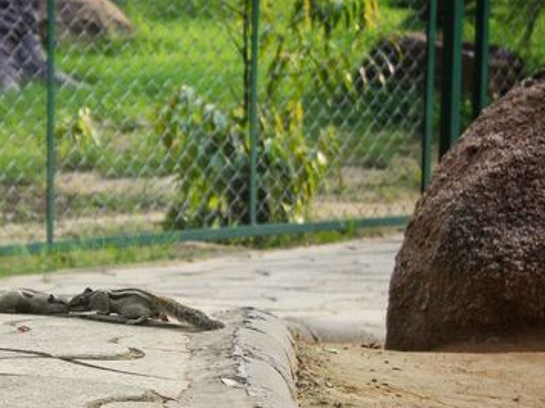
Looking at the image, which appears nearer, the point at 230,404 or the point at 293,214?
the point at 230,404

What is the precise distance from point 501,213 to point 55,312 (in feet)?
5.58

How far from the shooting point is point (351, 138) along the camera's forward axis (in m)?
20.3

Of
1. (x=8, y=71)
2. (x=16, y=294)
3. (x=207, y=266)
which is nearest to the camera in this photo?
(x=16, y=294)

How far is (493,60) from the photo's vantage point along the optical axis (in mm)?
25401

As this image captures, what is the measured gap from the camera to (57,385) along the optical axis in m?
7.14

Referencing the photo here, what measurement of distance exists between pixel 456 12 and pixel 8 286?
19.0ft

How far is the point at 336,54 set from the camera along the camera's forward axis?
64.3ft

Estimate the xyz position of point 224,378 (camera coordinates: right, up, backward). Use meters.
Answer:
(-0.11, -0.40, -7.52)

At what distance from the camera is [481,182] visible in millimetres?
10730

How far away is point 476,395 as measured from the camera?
28.0ft

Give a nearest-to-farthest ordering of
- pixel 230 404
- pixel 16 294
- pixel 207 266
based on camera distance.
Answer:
1. pixel 230 404
2. pixel 16 294
3. pixel 207 266

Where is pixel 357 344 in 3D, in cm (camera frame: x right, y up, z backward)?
(31, -52, -1219)

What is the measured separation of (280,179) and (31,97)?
120 inches

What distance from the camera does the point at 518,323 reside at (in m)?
10.4

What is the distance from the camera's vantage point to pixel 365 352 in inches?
398

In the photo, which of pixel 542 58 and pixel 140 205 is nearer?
pixel 140 205

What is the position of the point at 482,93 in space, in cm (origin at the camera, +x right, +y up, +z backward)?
(129, 68, -2037)

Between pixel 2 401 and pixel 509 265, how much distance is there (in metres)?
3.81

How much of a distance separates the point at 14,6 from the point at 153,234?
576 centimetres

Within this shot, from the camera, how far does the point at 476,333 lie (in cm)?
1051

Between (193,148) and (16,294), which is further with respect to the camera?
(193,148)

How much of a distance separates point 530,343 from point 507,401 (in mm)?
1976
